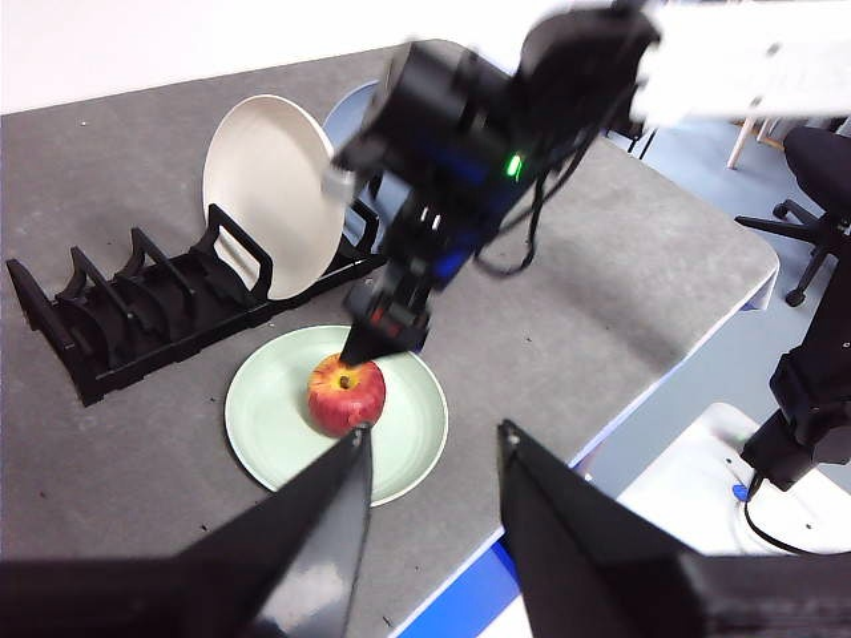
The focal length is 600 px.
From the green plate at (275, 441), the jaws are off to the right as seen in the photo.
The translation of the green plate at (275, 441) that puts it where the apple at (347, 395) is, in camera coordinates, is 6.6 cm right, 4.3 cm up and 1.8 cm back.
